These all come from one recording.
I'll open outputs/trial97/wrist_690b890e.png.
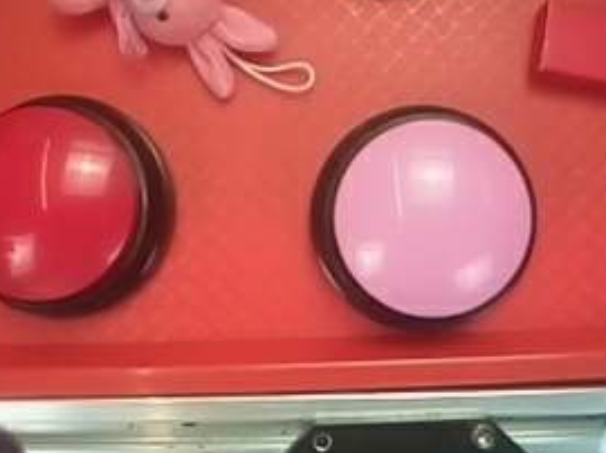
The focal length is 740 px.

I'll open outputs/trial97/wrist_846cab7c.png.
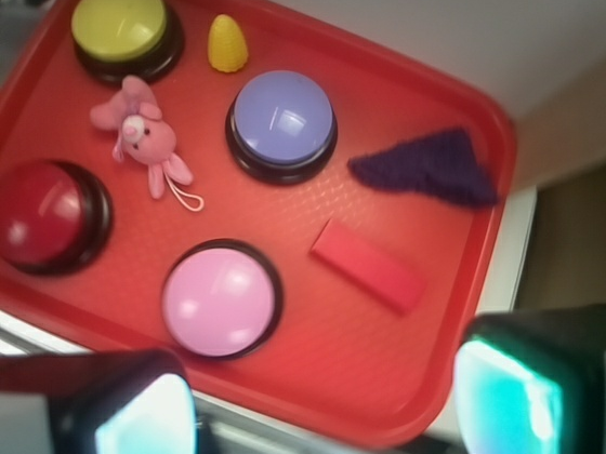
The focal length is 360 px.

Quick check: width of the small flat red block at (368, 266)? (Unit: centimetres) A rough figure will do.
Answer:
3 cm.
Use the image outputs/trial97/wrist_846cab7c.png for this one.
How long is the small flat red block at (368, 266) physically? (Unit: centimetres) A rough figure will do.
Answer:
9 cm.
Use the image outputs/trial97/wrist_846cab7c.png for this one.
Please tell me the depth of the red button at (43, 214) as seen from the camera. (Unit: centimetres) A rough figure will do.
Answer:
22 cm.
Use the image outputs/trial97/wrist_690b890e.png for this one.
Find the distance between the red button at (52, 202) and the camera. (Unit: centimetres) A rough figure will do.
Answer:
27 cm.
